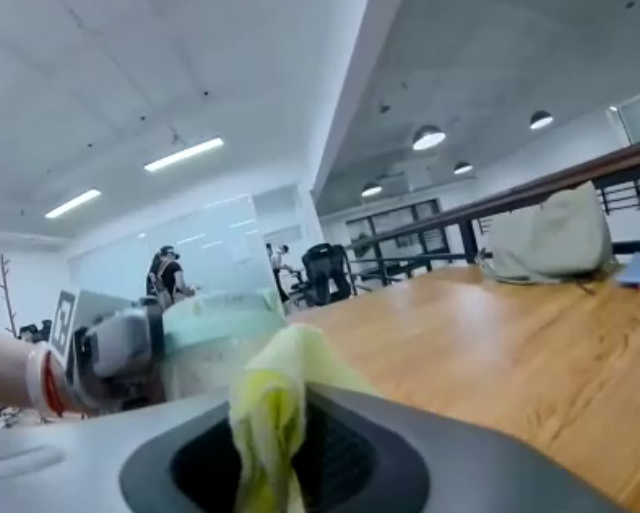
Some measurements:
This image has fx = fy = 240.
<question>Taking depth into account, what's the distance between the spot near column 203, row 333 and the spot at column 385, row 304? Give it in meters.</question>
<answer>0.71</answer>
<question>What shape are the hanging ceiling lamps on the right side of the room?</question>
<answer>They are round and dome-shaped.</answer>
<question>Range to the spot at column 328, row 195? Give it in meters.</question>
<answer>5.68</answer>
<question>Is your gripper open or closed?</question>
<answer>It looks closed on a cloth.</answer>
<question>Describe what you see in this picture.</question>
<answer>A yellow cloth is at the gripper in front of a wooden table with a pale bag on it, in a bright white office where people stand in the background.</answer>
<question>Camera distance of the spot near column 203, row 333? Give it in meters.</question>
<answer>0.11</answer>
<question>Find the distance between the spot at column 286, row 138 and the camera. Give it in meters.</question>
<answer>4.16</answer>
